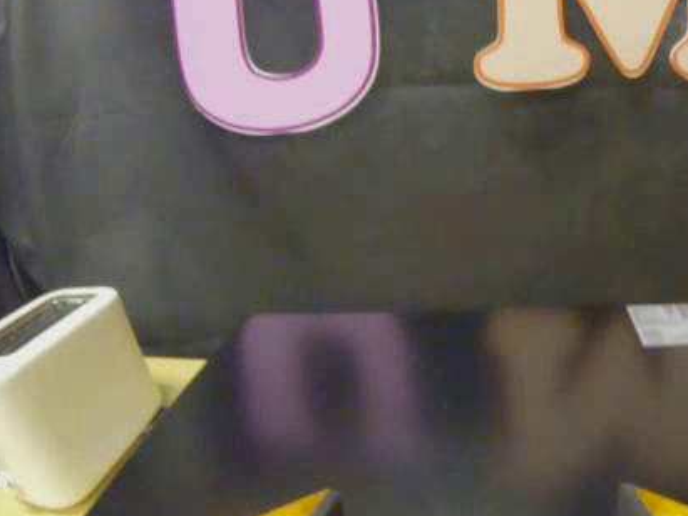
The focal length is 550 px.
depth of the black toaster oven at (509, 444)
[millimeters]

~185 millimeters

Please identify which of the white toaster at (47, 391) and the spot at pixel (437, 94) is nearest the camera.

the white toaster at (47, 391)

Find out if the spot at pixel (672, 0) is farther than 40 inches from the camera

no

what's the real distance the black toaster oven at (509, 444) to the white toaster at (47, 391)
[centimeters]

~36 centimeters

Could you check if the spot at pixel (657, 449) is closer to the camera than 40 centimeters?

yes

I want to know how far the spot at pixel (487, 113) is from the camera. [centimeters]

~51 centimeters

